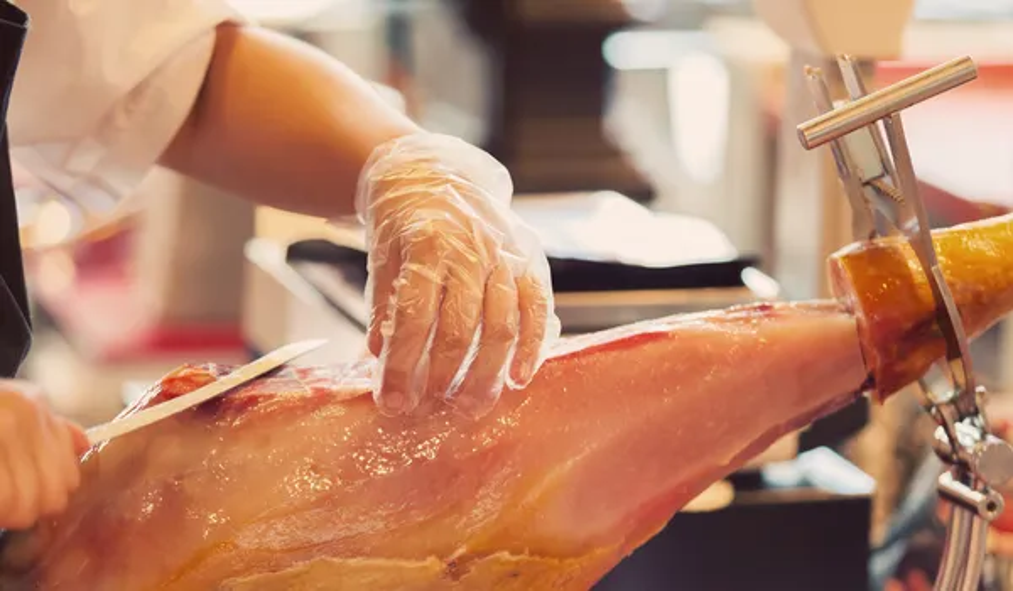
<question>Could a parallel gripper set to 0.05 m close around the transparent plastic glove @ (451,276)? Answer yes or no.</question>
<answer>No.</answer>
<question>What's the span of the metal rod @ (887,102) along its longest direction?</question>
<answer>0.11 m.</answer>
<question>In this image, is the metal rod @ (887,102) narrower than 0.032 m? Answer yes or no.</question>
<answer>Yes.</answer>
